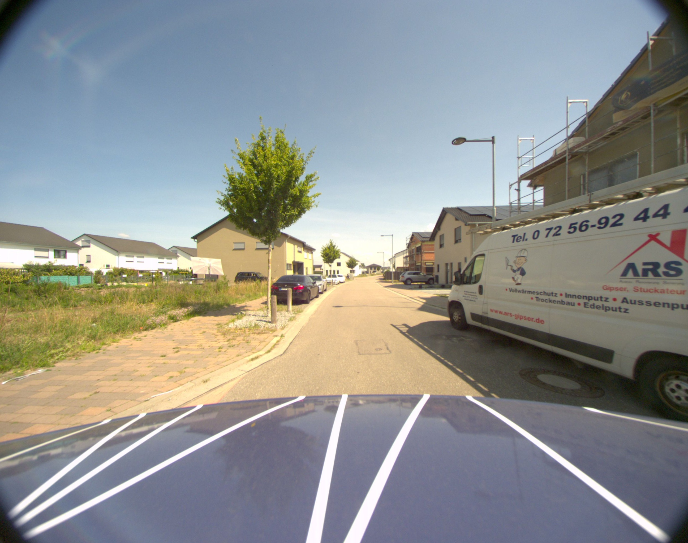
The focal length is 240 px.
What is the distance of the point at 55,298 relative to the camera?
2301 cm

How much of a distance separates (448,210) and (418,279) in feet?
30.3

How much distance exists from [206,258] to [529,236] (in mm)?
31272

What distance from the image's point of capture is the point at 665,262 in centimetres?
244

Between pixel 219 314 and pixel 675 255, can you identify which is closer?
pixel 675 255

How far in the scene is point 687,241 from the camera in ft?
7.60

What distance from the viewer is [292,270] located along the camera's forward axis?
3239cm

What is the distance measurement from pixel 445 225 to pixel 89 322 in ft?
83.7

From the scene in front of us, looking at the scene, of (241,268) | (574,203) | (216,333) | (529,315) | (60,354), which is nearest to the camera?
(529,315)

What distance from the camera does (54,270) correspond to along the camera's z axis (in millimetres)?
31415

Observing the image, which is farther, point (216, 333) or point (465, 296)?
point (216, 333)

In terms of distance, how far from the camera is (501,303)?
4.62 metres

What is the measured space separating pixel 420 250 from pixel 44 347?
1404 inches

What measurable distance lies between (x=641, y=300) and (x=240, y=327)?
7980 mm

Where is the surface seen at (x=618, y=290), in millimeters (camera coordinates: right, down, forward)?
(3171, 194, 2808)

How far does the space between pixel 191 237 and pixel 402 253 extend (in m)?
42.3

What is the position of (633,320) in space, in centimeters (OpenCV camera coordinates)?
(315, 50, 264)

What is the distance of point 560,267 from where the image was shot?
3.53 meters

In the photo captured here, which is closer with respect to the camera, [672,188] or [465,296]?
[672,188]

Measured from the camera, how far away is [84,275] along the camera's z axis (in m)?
31.0

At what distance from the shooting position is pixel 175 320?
7336 mm

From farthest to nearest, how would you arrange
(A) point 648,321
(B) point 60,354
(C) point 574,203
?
(C) point 574,203 → (B) point 60,354 → (A) point 648,321

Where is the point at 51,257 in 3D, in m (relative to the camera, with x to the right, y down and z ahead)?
(-43.08, -2.40, 35.41)
